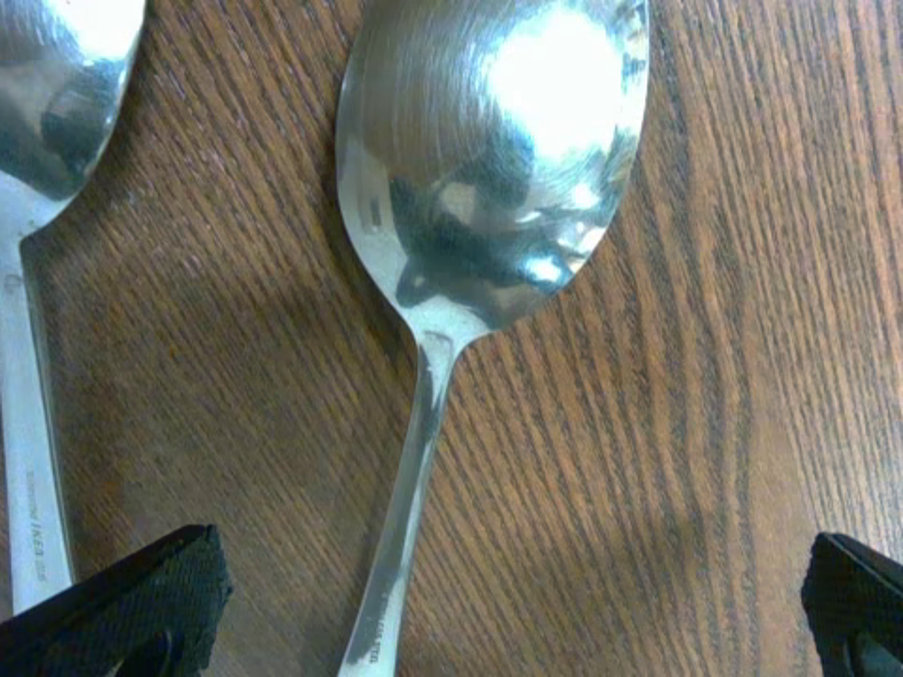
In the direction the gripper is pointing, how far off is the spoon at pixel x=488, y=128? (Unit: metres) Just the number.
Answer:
0.018
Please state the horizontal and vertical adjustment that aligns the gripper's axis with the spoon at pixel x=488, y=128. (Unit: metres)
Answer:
left: 0.003, up: 0.062
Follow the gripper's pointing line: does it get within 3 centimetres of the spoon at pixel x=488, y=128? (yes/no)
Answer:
No.
